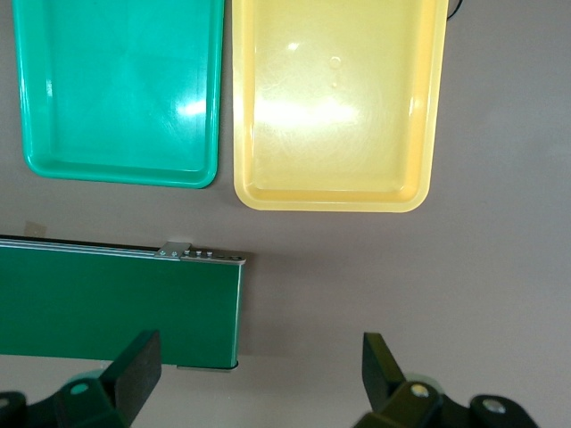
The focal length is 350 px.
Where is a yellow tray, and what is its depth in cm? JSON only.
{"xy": [337, 76], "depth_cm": 46.3}
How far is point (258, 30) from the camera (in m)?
0.449
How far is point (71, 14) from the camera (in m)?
0.440
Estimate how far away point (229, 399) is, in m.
0.556
